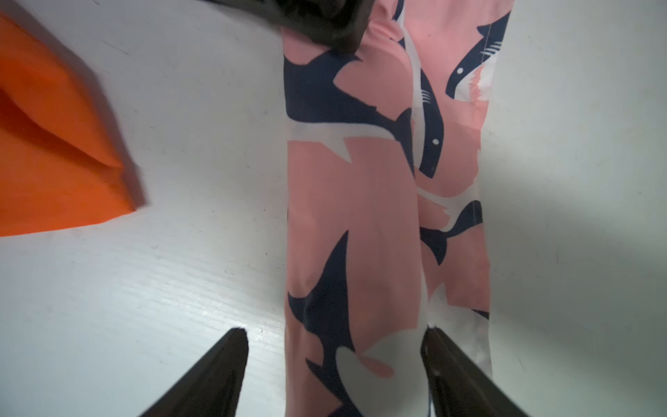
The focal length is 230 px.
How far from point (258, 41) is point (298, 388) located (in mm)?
187

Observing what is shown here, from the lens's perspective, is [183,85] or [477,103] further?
[477,103]

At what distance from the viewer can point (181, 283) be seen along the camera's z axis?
14.4cm

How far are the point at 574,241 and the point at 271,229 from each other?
27.2 cm

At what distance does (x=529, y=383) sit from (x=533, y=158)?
0.182 m

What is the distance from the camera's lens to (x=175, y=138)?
5.70 inches

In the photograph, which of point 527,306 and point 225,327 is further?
point 527,306

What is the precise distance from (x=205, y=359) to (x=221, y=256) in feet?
0.273

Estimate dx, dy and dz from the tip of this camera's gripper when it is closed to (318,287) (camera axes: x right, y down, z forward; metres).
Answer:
(-0.007, -0.018, 0.005)

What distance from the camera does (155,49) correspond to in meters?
0.143

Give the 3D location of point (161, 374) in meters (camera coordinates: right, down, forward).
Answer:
(-0.104, 0.095, 0.141)

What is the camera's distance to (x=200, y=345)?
0.146 meters

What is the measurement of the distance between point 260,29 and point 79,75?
108 millimetres

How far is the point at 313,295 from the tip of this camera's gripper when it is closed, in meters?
0.018

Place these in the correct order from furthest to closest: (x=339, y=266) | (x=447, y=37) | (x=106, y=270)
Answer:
(x=447, y=37) → (x=106, y=270) → (x=339, y=266)

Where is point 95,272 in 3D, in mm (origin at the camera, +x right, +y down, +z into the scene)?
(-138, 35, 135)

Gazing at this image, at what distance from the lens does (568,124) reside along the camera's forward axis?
8.59 inches

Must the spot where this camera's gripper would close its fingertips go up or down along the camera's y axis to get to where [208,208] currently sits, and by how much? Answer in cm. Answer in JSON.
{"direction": "up", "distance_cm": 5.0}

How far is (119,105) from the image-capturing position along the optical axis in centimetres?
13.8

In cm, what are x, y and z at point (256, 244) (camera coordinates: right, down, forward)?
(-5.1, 2.3, 15.4)

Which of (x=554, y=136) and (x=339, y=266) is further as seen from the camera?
(x=554, y=136)

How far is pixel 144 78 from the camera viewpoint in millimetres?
141

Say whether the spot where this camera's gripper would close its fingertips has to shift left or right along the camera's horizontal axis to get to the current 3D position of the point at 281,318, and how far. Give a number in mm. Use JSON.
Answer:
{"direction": "left", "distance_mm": 36}

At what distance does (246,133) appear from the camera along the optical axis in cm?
15.4

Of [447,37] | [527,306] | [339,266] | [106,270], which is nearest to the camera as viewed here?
[339,266]

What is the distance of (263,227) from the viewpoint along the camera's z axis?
15.6 cm

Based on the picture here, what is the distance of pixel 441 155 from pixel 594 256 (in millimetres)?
190
